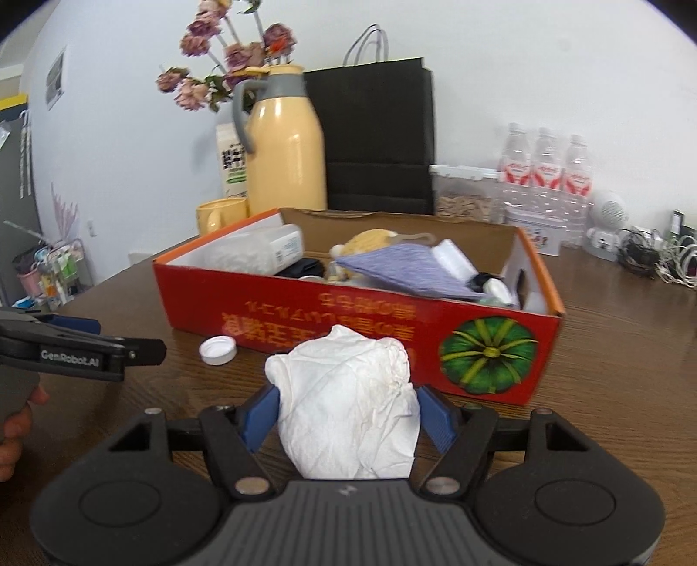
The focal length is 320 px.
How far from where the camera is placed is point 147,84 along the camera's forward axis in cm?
73.7

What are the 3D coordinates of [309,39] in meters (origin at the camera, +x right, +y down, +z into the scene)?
(-0.090, -0.631, 0.538)

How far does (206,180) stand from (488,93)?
77.9cm

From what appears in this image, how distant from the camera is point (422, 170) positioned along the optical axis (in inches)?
20.12

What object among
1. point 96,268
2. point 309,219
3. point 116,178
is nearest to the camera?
point 309,219

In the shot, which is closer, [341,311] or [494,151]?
[341,311]

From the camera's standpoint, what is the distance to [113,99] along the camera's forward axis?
807 millimetres

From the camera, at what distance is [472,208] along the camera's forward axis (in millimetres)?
489

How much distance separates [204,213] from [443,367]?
46.8 cm

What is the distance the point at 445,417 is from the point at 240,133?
492mm

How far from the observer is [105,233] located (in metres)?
1.169

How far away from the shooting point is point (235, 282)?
224 millimetres

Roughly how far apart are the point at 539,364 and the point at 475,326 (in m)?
0.048

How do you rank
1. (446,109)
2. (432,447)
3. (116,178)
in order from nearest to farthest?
(432,447) → (446,109) → (116,178)

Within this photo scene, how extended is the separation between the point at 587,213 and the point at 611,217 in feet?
0.173

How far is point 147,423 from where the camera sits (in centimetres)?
7.6

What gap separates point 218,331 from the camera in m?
0.263

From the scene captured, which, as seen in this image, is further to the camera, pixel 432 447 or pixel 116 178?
pixel 116 178

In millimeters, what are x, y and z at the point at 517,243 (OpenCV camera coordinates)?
(186, -78, 318)

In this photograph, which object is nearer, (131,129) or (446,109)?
(446,109)

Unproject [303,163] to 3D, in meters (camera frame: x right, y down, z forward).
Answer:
(-0.073, -0.243, 0.477)

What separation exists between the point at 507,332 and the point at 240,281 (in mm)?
178

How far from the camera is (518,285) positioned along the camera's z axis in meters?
0.283
